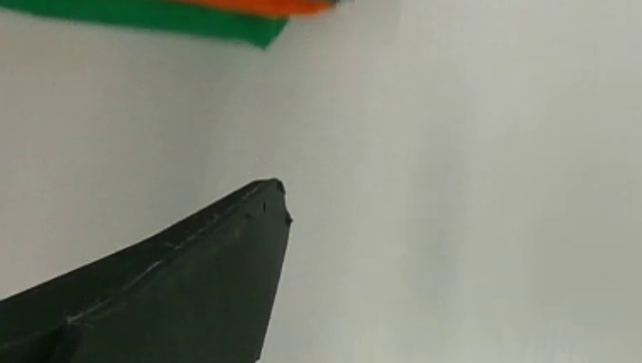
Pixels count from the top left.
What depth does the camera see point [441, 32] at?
~15.2 inches

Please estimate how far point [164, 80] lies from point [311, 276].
~4.6 inches

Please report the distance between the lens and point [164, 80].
~14.5 inches

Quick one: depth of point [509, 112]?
~15.0 inches

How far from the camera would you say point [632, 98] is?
~15.4 inches

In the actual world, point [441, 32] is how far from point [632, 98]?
~4.6 inches

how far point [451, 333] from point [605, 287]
~3.4 inches

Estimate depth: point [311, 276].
~14.0 inches

